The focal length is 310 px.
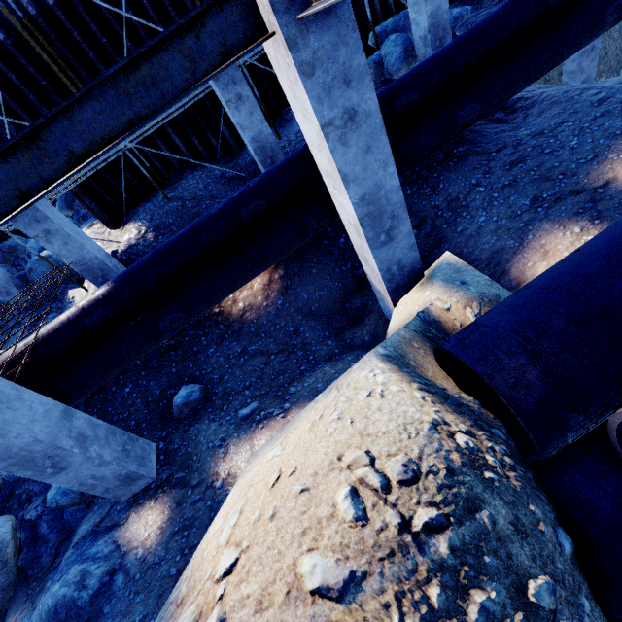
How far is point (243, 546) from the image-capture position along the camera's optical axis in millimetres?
1143

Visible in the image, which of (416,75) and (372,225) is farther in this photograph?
(416,75)

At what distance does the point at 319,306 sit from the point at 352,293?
2.51ft

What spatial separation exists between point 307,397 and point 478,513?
4.14 metres

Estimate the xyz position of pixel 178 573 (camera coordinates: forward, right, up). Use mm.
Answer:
(3875, -1653, -3276)

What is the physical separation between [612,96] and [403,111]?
372cm

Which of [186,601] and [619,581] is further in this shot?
[619,581]

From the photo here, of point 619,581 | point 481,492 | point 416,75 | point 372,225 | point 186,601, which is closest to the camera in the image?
point 481,492

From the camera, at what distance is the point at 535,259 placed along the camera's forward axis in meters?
4.65

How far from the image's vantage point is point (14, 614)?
16.0 ft

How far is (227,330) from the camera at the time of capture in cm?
737

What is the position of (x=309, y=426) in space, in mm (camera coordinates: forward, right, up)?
(1631, -8, -604)

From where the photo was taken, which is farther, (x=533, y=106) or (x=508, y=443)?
(x=533, y=106)

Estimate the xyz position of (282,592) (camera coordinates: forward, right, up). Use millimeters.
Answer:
(957, -88, -865)

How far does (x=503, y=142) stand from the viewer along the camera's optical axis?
6000mm

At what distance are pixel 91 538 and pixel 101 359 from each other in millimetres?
2817

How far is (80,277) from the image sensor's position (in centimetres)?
1163

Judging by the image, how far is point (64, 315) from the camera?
5.42 m

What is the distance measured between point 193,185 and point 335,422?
1024cm

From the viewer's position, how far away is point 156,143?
10.1m

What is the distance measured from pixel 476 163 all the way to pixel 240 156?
7.75m

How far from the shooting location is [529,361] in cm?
188

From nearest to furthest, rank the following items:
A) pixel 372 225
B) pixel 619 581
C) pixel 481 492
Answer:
pixel 481 492 → pixel 619 581 → pixel 372 225
